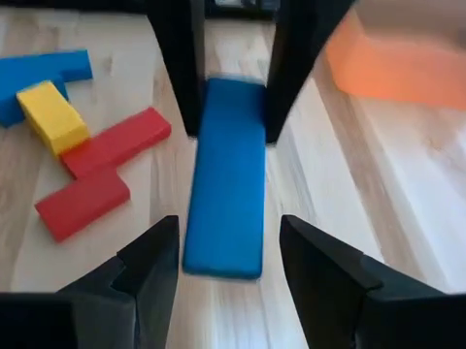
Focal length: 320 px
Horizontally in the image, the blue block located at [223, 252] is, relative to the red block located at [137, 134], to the right.
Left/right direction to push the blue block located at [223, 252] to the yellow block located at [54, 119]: left.
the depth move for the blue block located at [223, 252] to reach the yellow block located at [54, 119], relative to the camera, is farther
